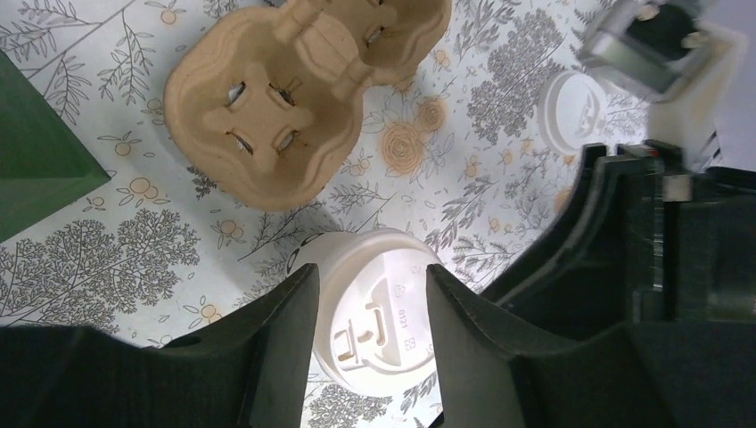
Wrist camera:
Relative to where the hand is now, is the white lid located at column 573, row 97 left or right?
right

